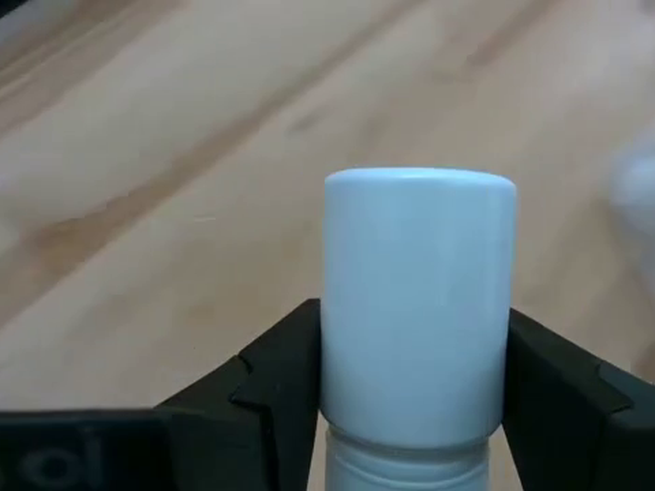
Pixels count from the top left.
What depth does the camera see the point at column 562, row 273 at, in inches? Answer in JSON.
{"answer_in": 8.9}
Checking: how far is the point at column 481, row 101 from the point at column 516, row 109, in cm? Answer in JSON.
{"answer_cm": 2.1}
